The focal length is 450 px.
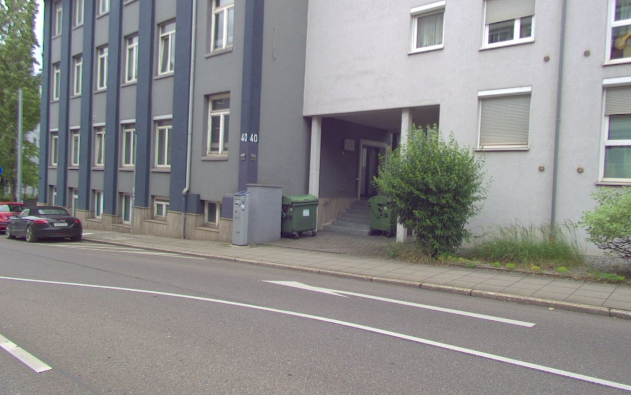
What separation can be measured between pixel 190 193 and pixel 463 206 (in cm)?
1071

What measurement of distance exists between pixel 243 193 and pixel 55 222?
7.76 m

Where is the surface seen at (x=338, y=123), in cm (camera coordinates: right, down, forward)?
(93, -295, 1860)

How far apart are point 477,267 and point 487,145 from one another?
4.13 m

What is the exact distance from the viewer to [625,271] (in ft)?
29.4

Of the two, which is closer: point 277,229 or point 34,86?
point 277,229

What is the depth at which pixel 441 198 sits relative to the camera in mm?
10364

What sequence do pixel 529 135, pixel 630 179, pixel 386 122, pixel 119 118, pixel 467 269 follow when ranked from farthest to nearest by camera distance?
1. pixel 119 118
2. pixel 386 122
3. pixel 529 135
4. pixel 630 179
5. pixel 467 269

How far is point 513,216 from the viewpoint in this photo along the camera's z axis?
39.2ft

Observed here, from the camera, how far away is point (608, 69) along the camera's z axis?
10.5 metres

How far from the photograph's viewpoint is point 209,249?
14196mm

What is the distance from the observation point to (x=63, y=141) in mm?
25160

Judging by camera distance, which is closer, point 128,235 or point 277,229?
point 277,229

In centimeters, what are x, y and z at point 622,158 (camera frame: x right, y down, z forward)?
(714, -87, 1054)

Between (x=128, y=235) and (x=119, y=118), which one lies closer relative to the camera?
(x=128, y=235)

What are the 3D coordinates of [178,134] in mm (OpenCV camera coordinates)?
(-5321, -2370, 17603)

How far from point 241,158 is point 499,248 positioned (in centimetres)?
848

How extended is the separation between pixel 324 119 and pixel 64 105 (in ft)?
53.2

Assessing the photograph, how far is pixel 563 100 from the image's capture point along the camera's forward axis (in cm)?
1116

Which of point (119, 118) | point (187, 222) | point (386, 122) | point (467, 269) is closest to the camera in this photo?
point (467, 269)

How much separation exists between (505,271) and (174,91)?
44.9ft

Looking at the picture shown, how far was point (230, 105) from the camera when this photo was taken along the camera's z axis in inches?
621

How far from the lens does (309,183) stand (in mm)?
17082
